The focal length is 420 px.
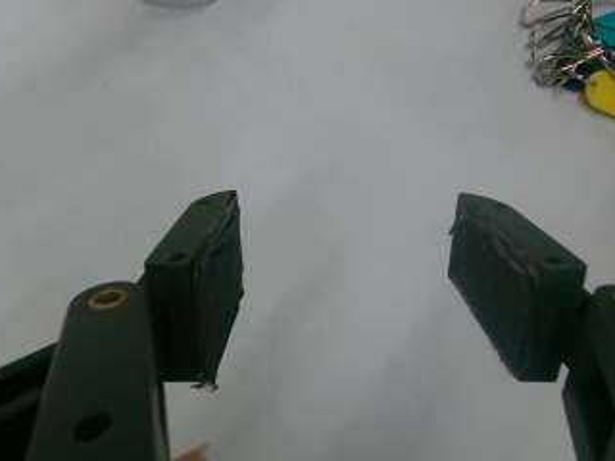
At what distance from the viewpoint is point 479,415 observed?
16.1 cm

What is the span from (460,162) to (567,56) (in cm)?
9.4

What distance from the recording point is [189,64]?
0.669 ft

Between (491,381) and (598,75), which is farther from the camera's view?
(598,75)

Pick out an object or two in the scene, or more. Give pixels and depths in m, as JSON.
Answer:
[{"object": "keys", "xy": [602, 58], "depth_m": 0.220}]

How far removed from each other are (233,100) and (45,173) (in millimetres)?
87

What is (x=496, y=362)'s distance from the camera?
0.557 feet

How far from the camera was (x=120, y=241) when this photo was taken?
169 millimetres

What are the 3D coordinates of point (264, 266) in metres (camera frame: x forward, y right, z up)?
(0.172, -0.018, -0.015)

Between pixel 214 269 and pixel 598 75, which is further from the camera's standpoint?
pixel 598 75

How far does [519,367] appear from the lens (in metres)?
0.082

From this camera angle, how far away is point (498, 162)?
0.206 metres

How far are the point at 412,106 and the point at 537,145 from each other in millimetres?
69

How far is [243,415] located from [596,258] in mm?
175

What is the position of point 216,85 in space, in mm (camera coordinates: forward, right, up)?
(201, -44, 70)

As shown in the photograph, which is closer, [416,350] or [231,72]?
[416,350]

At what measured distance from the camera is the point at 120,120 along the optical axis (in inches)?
7.44

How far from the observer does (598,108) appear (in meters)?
0.223
